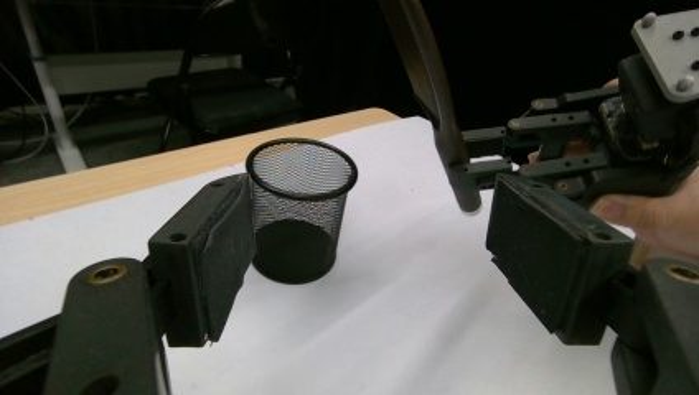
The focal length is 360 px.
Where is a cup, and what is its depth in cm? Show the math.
Position in the image: (302, 171)
Edge pixels: (301, 139), (301, 282)
Span in pixels = 282 − 139 = 143 px
Actual span ≈ 12.7 cm
Distance = focal length × actual span / span in pixels = 360 × 12.7 / 143 = 32.0 cm
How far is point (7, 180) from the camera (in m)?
1.267
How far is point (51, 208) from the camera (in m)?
0.365
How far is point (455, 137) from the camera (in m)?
0.214
